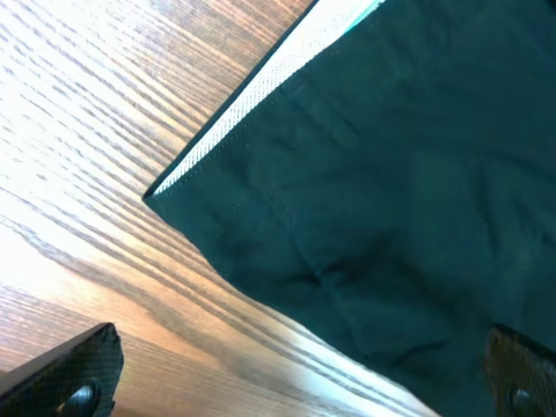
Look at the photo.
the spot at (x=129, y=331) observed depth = 0.250 m
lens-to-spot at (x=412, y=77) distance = 0.202 m
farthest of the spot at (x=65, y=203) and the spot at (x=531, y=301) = The spot at (x=531, y=301)
